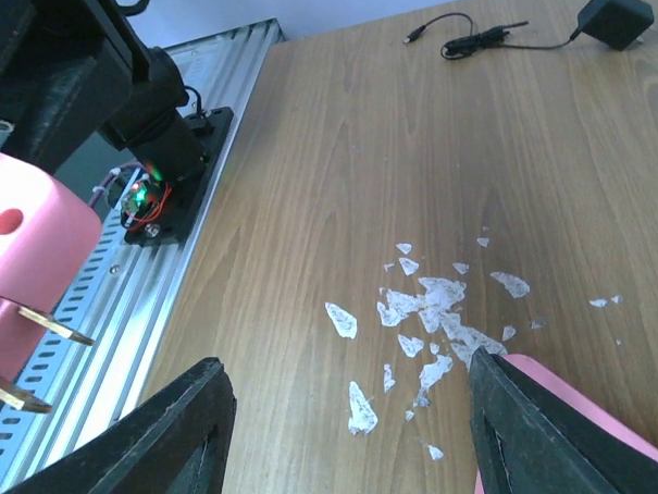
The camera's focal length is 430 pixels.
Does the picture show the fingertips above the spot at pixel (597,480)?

Yes.

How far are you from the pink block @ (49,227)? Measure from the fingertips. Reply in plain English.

Right now, the pink block @ (49,227) is 7.0 cm from the gripper tips.

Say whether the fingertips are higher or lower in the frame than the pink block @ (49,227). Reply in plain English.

In the frame, the fingertips appear lower than the pink block @ (49,227).

